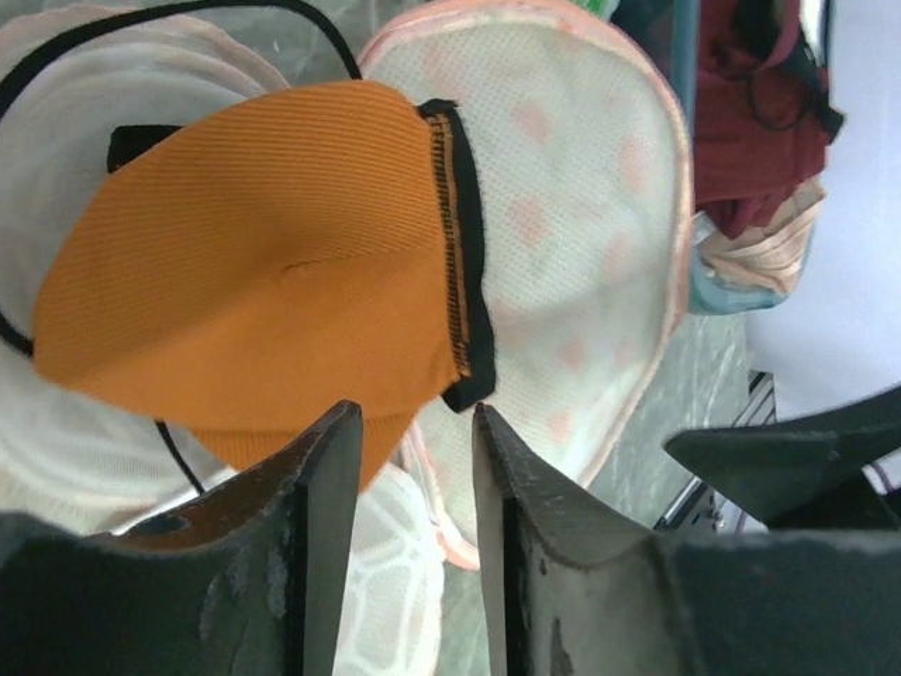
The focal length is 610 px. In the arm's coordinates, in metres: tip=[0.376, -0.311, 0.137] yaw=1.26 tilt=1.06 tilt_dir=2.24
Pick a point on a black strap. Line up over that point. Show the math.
Black strap: at (0, 99)
Spot straight below the gripper: (247, 377)
Error right in the picture: about -0.068 m
Error up in the picture: about 0.079 m
Picture right, in the arm's axes = (cos(yaw), sin(yaw)) = (cos(1.26), sin(1.26)) = (0.306, 0.952)
Picture up, in the arm's axes = (-sin(yaw), cos(yaw)) = (-0.952, 0.306)
Move = error right * picture right + error up * picture up = -0.068 * (0.306, 0.952) + 0.079 * (-0.952, 0.306) = (-0.096, -0.041) m
Goal = tip + move = (0.376, -0.311) + (-0.096, -0.041) = (0.280, -0.352) m
Length of the move = sqrt((-0.096)^2 + (-0.041)^2) = 0.104 m
Lined up already (within 0.02 m)? 0.104 >= 0.02, so no
